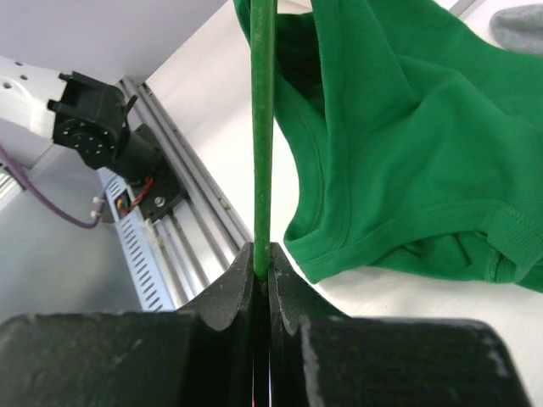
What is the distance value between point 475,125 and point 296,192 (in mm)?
177

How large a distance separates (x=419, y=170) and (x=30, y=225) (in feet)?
2.15

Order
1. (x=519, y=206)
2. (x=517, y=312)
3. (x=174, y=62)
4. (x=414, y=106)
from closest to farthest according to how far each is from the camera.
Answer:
(x=519, y=206) → (x=517, y=312) → (x=414, y=106) → (x=174, y=62)

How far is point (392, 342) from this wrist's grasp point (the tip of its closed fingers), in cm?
11.7

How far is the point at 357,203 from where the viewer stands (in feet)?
0.90

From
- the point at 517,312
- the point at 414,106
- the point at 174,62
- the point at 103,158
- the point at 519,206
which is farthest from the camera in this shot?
the point at 174,62

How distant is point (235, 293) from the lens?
9.0 cm

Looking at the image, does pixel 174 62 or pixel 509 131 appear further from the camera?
pixel 174 62

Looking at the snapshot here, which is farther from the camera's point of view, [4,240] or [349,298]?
[4,240]

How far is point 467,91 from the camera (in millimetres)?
241

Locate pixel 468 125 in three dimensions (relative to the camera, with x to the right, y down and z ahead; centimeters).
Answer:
(14.2, -5.8, 23.7)

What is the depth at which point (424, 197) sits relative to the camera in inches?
10.23

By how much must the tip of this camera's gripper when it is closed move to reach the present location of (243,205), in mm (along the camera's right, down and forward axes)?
(-28, -21, 236)

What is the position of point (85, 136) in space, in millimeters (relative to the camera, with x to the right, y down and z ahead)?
(-212, -79, 375)

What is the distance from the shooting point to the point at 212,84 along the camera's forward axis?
1.717 ft

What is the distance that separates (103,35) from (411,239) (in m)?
0.66

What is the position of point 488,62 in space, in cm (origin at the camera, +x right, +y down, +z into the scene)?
(18.7, -12.5, 28.4)

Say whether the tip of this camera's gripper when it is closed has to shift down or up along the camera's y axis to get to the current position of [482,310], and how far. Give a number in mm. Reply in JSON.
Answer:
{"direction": "down", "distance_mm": 55}

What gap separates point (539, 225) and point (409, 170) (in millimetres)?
98

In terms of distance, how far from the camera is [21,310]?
0.50 metres

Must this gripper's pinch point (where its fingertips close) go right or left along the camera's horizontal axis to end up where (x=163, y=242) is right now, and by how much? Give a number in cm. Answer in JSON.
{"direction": "left", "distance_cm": 13.3}

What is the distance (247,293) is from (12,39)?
2.365 feet

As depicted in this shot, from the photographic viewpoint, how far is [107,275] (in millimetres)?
442

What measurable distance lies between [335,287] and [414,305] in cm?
6.6

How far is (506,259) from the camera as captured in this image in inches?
8.44

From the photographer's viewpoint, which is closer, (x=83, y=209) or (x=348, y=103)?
(x=348, y=103)

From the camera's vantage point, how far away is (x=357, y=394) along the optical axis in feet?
0.10
